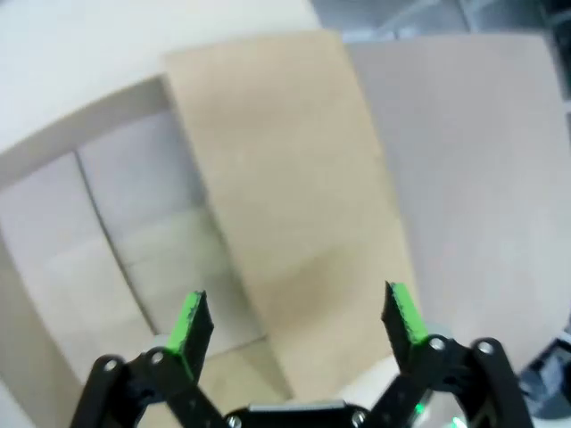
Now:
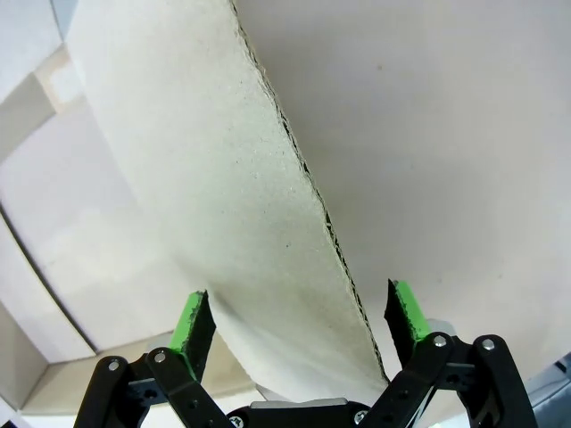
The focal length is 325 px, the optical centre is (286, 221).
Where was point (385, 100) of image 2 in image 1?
[459, 128]
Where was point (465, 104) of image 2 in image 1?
[497, 134]
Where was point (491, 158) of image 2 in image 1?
[511, 170]
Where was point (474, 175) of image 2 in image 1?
[504, 181]
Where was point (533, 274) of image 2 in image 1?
[538, 257]
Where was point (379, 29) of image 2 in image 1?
[455, 82]
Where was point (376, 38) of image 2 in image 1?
[454, 87]
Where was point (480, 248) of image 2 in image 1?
[509, 235]
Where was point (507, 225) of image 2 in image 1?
[522, 218]
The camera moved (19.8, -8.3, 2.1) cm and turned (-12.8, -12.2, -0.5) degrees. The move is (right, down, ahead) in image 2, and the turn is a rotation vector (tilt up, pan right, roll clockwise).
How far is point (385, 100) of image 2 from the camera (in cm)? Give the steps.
Same point in image 1: (459, 128)
Lens distortion: too large to triangulate
Estimated depth ≈ 23.8 cm
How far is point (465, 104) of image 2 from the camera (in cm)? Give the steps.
Same point in image 1: (497, 134)
Lens distortion: too large to triangulate
Estimated depth ≈ 23.7 cm
